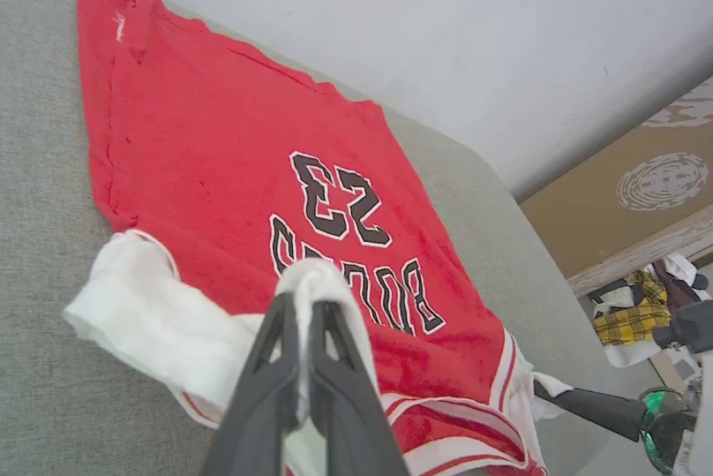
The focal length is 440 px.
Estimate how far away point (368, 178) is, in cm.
38.8
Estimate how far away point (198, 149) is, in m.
0.274
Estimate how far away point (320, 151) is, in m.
0.368
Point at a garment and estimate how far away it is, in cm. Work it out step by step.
Location: (253, 170)
Endpoints: (78, 26), (530, 408)
Apparent span = sqrt((530 - 78)^2 + (408 - 26)^2) = 592 px
True span: about 43.8 cm
Depth = focal length * true span / apparent span = 440 * 43.8 / 592 = 32.6 cm
